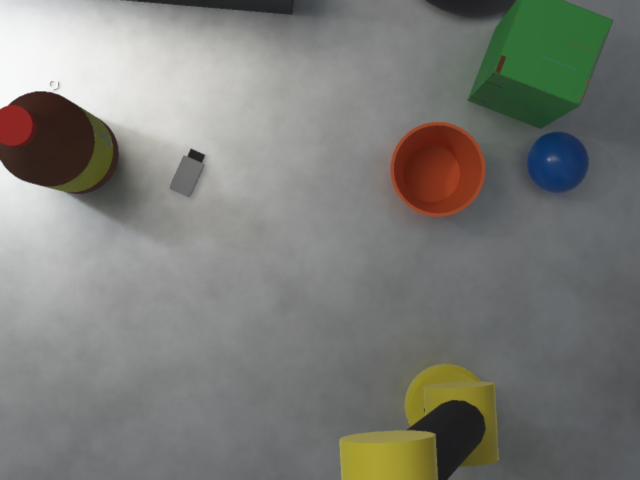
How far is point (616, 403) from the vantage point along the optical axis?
1.40 metres

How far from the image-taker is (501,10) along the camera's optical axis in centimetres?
138.6

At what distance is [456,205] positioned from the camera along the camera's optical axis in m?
1.34

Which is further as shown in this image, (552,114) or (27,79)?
(27,79)

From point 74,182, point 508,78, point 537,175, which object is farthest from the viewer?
point 537,175

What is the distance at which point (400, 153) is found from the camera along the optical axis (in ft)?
4.41

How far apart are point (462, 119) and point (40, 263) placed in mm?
416

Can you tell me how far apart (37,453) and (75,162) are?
0.33m

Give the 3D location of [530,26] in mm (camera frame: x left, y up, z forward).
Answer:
(-166, 169, 1186)

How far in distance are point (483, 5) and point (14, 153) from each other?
1.540ft

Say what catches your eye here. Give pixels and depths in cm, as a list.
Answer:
- plug (188, 173): 139.3 cm
- box (540, 60): 118.6 cm

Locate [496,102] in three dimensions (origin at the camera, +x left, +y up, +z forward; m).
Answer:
(-0.158, 0.123, 1.341)

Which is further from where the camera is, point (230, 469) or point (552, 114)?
point (230, 469)

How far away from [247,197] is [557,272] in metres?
0.30

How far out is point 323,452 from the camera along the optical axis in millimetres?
1399

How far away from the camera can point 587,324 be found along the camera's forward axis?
1.40 meters

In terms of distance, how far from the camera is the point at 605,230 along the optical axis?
140.1cm

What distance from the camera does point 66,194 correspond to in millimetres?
1401
